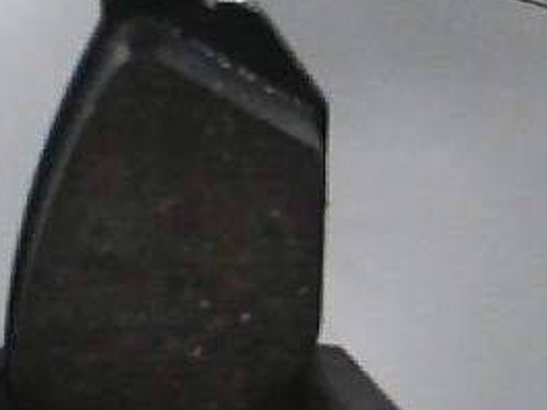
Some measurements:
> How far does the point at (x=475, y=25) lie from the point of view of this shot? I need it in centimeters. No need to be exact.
265 centimeters.
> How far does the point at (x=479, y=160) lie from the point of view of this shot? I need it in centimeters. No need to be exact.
213 centimeters.
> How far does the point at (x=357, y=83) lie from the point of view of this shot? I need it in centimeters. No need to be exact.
238 centimeters.
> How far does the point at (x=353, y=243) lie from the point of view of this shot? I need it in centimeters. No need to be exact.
188 centimeters.
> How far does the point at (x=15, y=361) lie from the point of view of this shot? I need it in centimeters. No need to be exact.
12 centimeters.
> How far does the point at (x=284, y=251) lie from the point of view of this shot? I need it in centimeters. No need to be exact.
12 centimeters.
